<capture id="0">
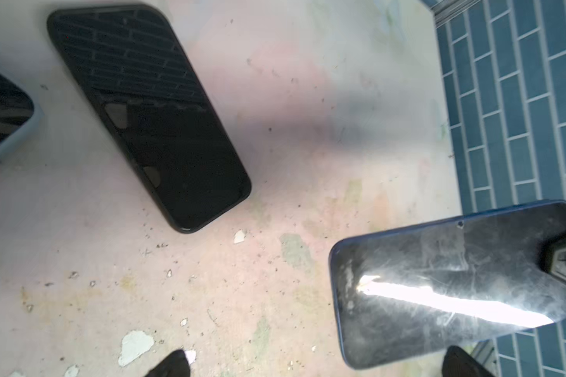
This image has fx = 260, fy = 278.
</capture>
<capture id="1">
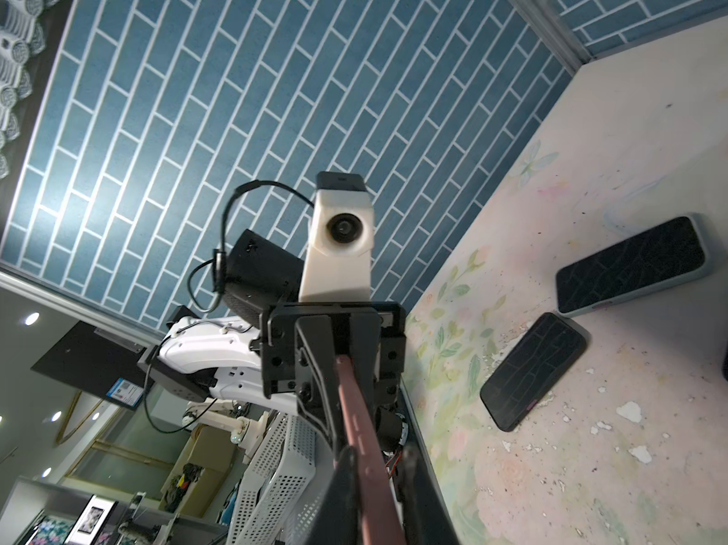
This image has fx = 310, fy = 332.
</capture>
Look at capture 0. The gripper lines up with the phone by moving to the left.
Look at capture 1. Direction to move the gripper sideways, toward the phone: right.
